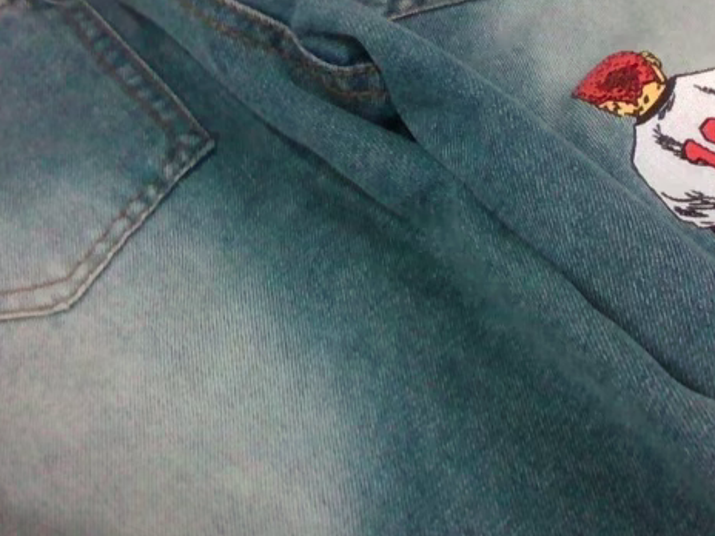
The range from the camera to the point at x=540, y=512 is 22.9 centimeters.
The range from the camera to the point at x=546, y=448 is 23.7 centimeters.
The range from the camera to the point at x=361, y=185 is 28.7 centimeters.
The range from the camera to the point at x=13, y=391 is 26.9 centimeters.
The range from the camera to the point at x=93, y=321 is 27.8 centimeters.
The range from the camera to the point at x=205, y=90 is 32.6 centimeters.
